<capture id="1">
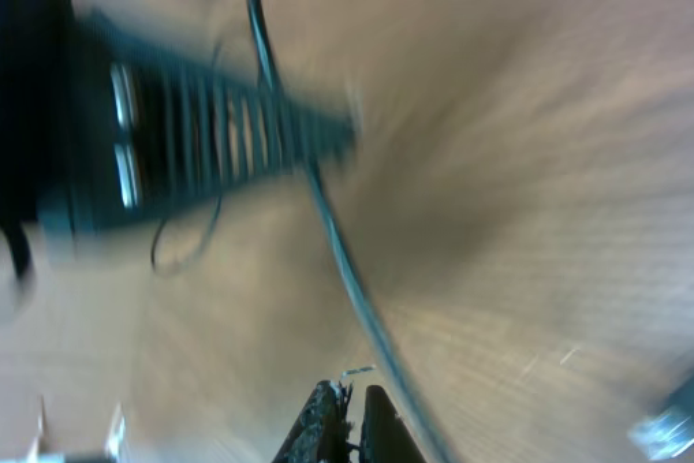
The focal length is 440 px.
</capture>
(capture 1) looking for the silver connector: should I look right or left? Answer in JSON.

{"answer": "right"}

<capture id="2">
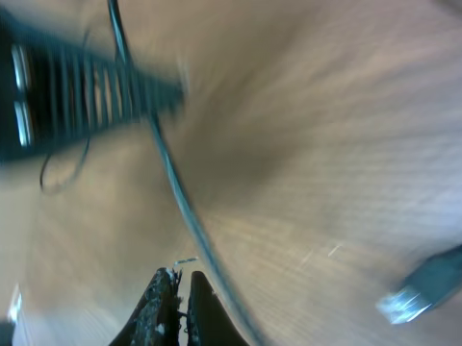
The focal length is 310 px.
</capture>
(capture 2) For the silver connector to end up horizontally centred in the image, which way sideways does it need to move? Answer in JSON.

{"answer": "left"}

